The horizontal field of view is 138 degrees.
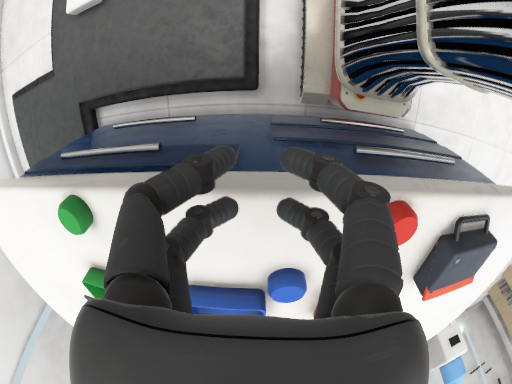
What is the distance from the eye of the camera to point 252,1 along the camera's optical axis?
1.846ft

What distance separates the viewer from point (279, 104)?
83.7 cm

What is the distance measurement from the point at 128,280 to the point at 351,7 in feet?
2.29

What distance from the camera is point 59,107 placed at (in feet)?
2.33

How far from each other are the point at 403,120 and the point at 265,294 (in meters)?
1.04

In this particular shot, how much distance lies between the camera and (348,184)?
8.5 centimetres

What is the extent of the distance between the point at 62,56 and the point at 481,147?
99.82 inches

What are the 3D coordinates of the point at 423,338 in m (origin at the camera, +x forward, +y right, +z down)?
(0.026, 0.034, 0.029)

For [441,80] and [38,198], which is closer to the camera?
[38,198]

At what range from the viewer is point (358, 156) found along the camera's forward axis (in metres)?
0.46

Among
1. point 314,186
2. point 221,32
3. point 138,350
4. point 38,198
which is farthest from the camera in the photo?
point 221,32

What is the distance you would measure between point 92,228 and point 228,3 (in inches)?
31.69

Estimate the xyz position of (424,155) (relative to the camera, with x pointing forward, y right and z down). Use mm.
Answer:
(426, 436, -94)

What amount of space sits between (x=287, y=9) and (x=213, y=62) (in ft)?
1.24

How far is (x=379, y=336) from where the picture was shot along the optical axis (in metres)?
0.03

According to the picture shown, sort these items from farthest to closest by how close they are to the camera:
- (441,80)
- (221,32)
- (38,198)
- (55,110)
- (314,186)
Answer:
(55,110) → (221,32) → (441,80) → (38,198) → (314,186)

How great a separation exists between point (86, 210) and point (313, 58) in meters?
0.76

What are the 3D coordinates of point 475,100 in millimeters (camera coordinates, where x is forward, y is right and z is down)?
(700, 1322, -551)

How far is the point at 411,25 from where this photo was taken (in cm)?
23.0

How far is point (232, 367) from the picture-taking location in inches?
0.91

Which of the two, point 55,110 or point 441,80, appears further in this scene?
point 55,110

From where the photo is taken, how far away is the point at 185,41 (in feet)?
2.05

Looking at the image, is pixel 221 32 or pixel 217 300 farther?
pixel 221 32
